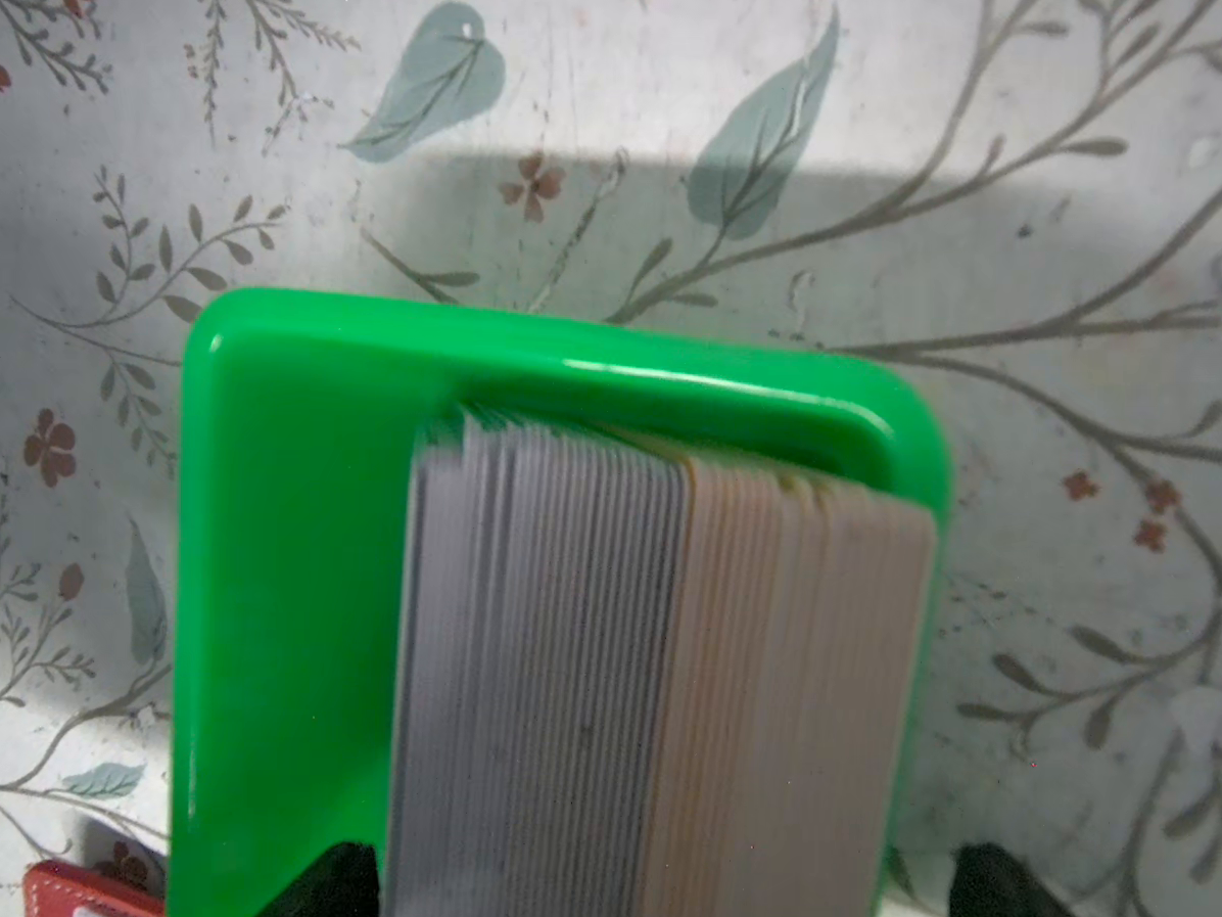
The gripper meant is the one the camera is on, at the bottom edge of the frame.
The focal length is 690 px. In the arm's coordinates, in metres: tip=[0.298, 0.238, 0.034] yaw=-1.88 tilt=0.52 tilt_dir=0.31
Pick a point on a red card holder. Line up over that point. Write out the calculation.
Red card holder: at (58, 885)
Where the gripper would land: (706, 798)
Error right in the picture ≈ -0.150 m
Error up in the picture ≈ -0.037 m
Picture right, in the arm's axes = (cos(yaw), sin(yaw)) = (cos(-1.88), sin(-1.88)) = (-0.304, -0.953)
Picture up, in the arm's axes = (-sin(yaw), cos(yaw)) = (0.953, -0.304)
Move = error right * picture right + error up * picture up = -0.150 * (-0.304, -0.953) + (-0.037) * (0.953, -0.304) = (0.010, 0.154) m
Target = tip + move = (0.298, 0.238) + (0.010, 0.154) = (0.308, 0.392) m
Length of the move = sqrt(0.010^2 + 0.154^2) = 0.154 m
Lined up before moving (within 0.02 m)? 0.154 >= 0.02, so no
